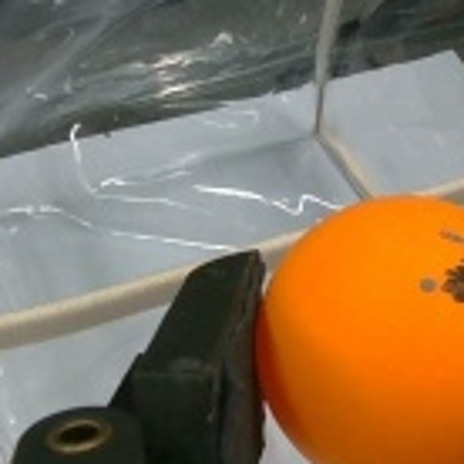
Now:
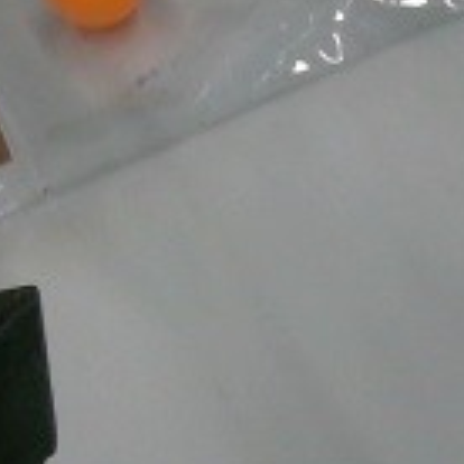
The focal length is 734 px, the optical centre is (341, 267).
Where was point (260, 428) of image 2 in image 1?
out of view
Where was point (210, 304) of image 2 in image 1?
out of view
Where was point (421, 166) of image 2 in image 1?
out of view
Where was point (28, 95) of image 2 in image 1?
out of view
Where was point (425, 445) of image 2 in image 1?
out of view
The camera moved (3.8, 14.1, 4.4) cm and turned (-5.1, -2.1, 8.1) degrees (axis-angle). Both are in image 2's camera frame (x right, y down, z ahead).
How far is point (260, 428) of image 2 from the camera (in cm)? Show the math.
Same point in image 1: out of view, so can't triangulate
Estimated depth ≈ 23.3 cm
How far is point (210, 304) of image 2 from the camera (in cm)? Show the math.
Same point in image 1: out of view, so can't triangulate
Estimated depth ≈ 25.2 cm
